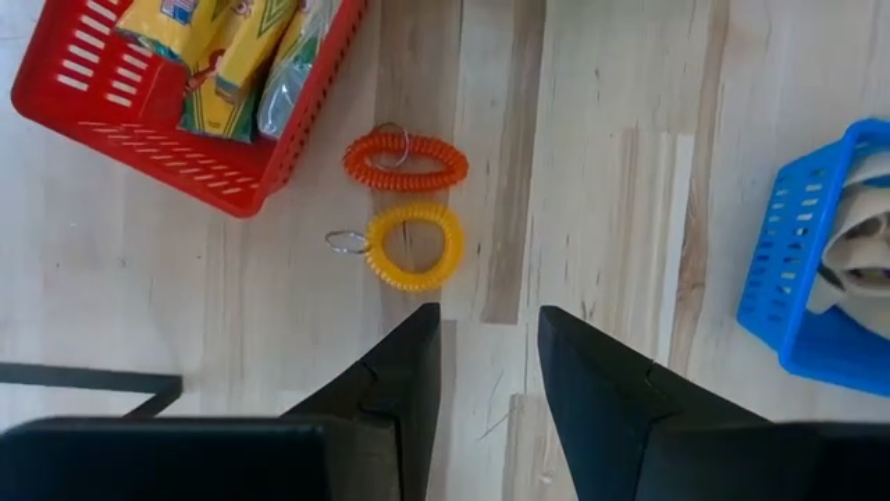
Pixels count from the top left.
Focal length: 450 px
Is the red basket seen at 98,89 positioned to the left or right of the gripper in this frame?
left
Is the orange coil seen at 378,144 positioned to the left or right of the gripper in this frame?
left
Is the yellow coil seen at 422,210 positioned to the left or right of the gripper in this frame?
left
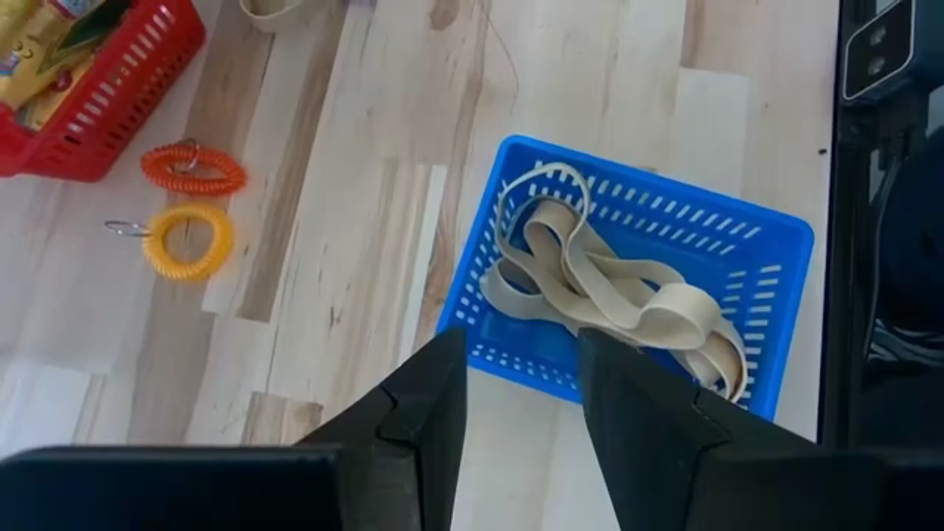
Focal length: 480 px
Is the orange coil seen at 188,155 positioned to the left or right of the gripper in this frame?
left
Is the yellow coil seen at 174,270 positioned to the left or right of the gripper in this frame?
left
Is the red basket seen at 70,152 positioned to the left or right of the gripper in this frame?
left
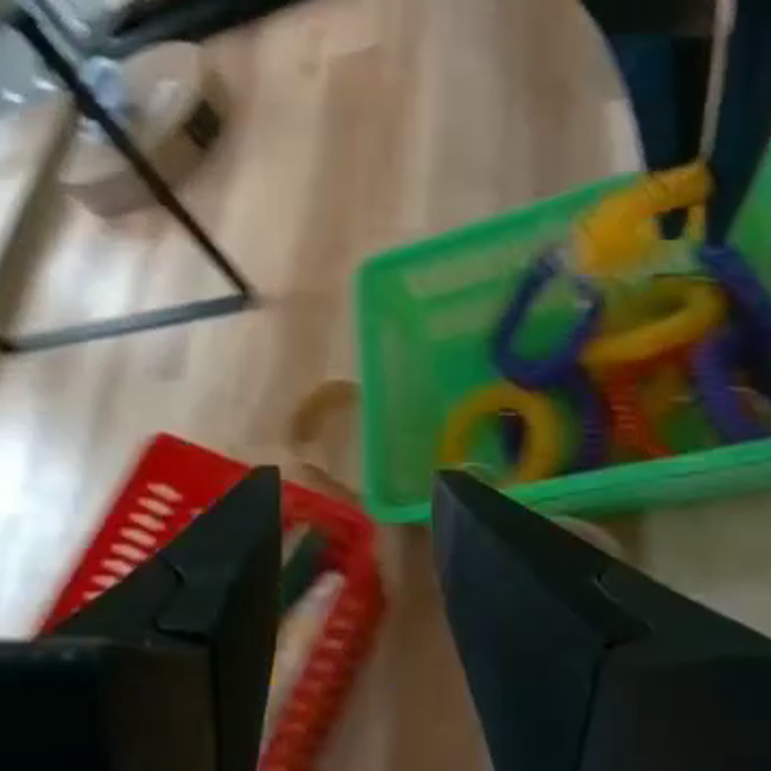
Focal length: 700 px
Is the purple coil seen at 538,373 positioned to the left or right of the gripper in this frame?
right
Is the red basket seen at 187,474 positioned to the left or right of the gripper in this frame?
left
